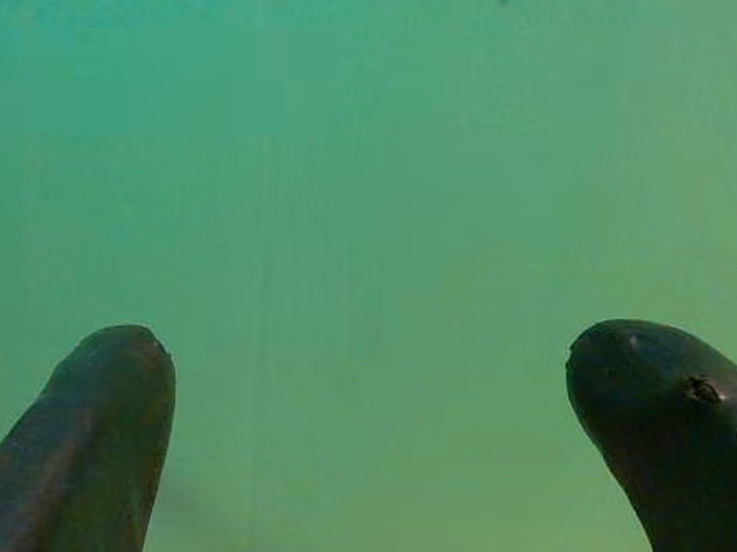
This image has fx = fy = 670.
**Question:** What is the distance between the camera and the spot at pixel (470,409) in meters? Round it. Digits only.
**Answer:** 0.24

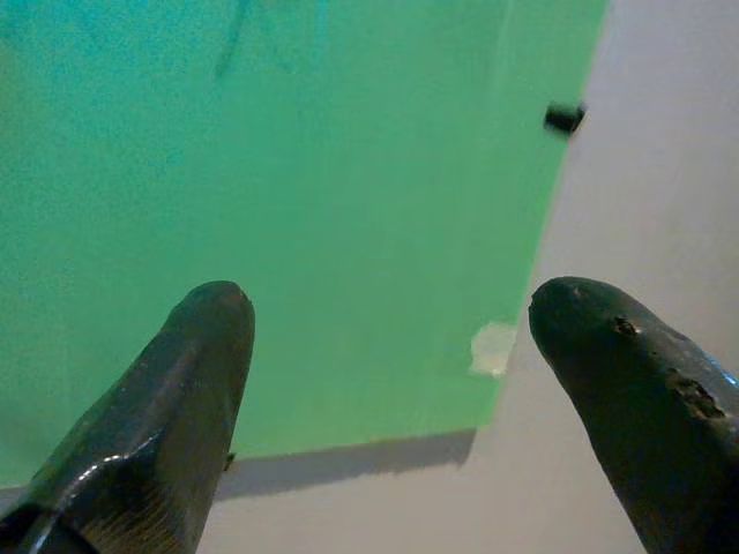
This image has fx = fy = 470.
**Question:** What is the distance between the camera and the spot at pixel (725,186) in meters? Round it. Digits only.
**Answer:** 0.40

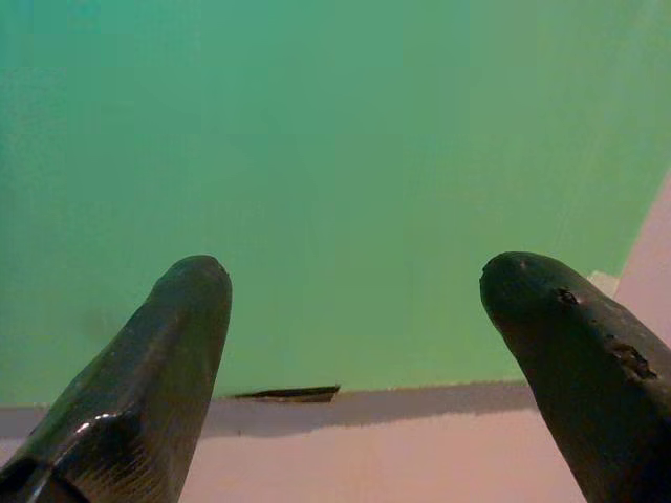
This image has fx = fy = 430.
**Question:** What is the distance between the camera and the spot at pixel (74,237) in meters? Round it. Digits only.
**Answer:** 0.18

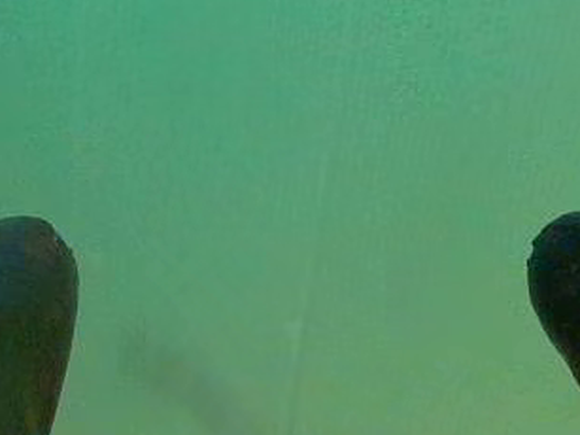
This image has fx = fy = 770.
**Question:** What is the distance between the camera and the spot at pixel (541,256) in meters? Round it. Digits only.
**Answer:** 0.10

